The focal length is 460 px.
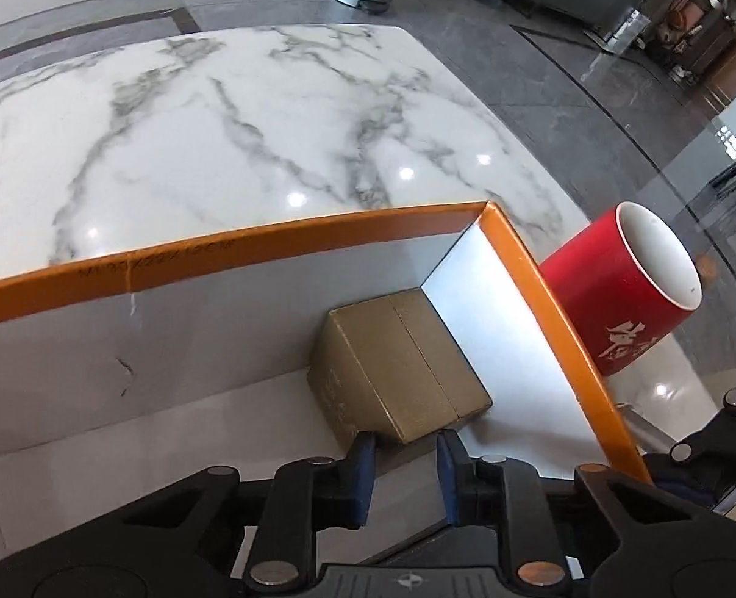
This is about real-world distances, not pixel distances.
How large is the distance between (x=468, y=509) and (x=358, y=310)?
11.0cm

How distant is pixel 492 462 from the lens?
0.331 ft

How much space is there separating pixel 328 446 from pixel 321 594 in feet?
0.526

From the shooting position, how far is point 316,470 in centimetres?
9.8

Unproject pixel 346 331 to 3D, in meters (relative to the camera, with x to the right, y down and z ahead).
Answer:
(-0.009, 0.013, 0.189)

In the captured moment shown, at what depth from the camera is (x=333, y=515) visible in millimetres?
95

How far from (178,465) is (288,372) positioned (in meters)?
0.071

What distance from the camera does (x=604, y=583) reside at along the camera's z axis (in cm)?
5.0

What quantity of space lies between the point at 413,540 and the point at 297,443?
0.071 meters

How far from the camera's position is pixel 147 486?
0.172m

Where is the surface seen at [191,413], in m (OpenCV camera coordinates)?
(-0.081, 0.050, 0.197)

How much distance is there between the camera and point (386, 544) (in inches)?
7.62

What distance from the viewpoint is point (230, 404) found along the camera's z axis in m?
0.205

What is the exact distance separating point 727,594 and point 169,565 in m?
0.082

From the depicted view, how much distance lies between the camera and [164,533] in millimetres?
67

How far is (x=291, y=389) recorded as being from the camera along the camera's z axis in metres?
0.220

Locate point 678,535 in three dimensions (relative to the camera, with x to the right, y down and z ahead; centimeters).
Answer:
(5.0, 3.9, 5.6)
